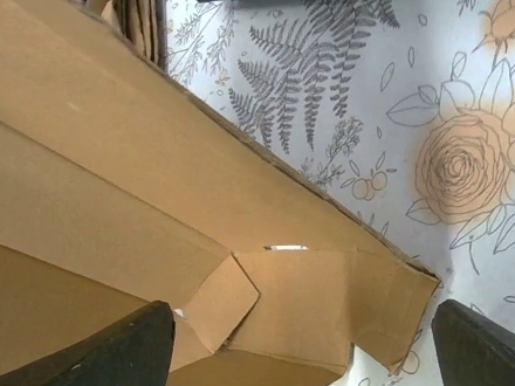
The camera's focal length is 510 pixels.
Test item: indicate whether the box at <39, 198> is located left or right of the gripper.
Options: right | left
left

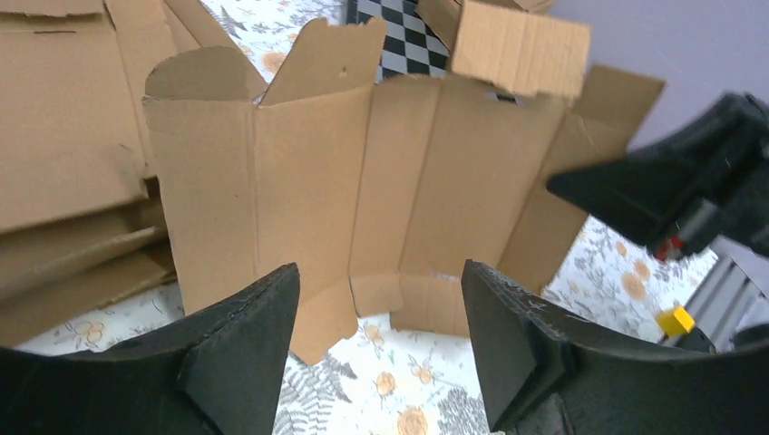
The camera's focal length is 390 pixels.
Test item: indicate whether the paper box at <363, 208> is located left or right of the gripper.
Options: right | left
left

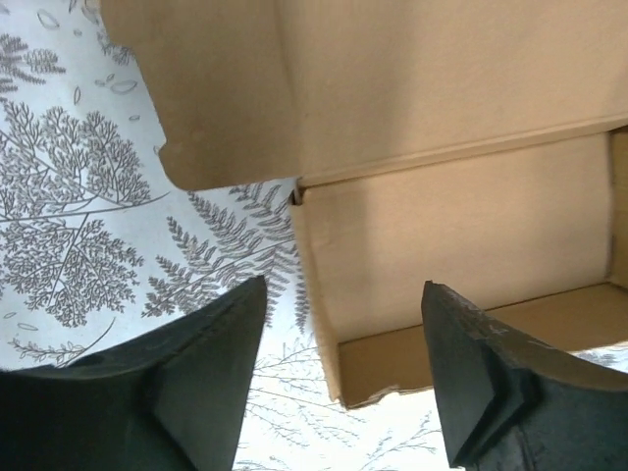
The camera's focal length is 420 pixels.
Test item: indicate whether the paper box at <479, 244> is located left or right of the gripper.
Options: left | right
right

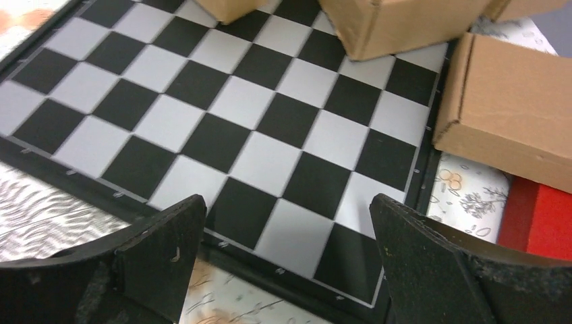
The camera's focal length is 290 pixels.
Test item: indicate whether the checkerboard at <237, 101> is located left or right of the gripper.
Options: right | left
left

